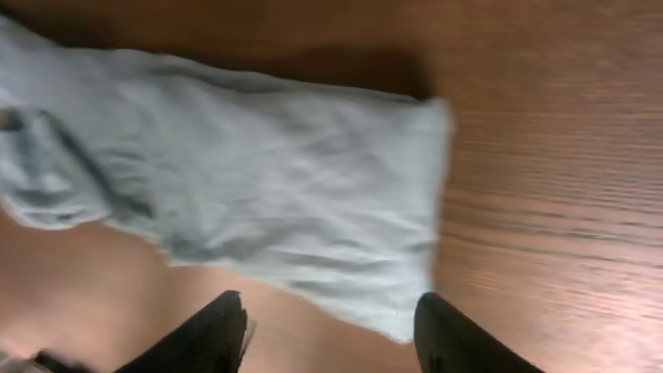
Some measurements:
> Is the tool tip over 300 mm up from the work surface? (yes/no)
No.
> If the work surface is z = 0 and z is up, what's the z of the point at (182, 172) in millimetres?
19 mm.
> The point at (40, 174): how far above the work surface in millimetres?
34 mm.
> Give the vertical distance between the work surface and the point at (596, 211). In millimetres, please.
0 mm.
